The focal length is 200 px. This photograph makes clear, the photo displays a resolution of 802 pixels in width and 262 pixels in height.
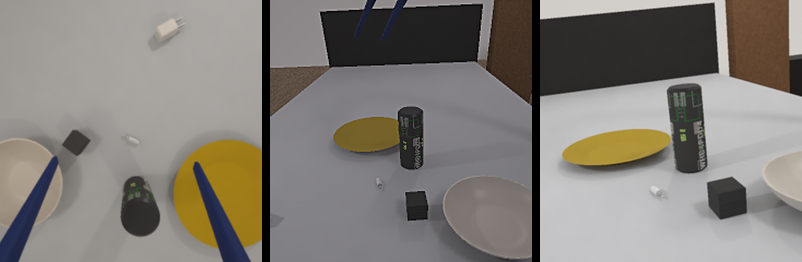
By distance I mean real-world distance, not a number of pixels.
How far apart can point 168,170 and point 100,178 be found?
13.8 cm

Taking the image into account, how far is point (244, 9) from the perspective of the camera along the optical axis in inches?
15.63

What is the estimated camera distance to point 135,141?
0.383m

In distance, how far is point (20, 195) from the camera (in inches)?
15.13

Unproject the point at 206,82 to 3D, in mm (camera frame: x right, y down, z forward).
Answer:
(150, -97, 395)

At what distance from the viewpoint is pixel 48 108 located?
0.390 metres

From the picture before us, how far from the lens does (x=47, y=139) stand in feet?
1.279

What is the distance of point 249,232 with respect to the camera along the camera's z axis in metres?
0.382

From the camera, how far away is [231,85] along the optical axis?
1.298 ft

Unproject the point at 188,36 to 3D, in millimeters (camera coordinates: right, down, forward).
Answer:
(114, -187, 395)

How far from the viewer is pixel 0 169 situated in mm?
379

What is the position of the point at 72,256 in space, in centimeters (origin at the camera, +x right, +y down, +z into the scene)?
(-11.9, 25.4, 38.9)

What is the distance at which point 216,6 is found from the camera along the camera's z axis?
15.60 inches

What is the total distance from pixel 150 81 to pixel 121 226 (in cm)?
29.6
